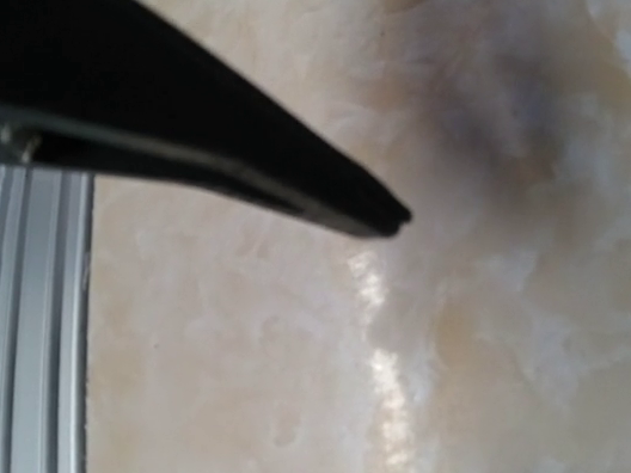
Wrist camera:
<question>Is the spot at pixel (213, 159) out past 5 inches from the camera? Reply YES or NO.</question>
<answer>NO</answer>
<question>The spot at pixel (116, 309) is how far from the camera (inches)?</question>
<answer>8.1</answer>
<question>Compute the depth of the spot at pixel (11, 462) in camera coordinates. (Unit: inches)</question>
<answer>8.1</answer>
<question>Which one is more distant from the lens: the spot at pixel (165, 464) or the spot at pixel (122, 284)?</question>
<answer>spot at pixel (122, 284)</answer>
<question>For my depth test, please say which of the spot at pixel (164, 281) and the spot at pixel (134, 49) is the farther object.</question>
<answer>spot at pixel (164, 281)</answer>
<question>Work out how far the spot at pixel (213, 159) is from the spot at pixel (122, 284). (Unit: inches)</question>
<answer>5.6</answer>
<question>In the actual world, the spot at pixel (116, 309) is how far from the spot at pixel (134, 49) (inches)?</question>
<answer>6.0</answer>
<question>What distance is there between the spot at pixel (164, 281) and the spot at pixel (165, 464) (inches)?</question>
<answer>2.3</answer>
